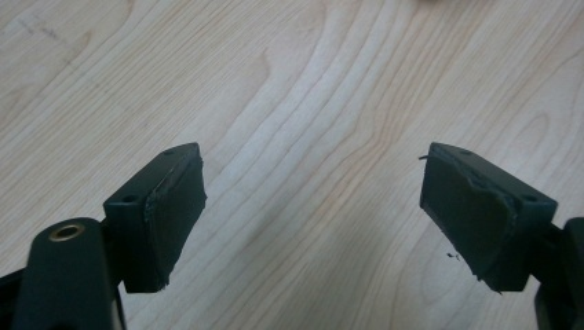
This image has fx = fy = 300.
In this image, the depth of point (97, 175) is roughly 142 mm.
The estimated depth of point (557, 215) from the camera is 123 mm.
From where the picture was taken, point (342, 310) is about 115 mm away.
Relative to the camera, point (474, 116) sits at a depth of 141 mm.
The range from the camera to point (427, 301) is 114 mm.
Depth comparison of point (335, 201) and point (558, 39): the farther is point (558, 39).
The real-world distance between point (558, 39) and point (97, 175) is approximately 242 mm.
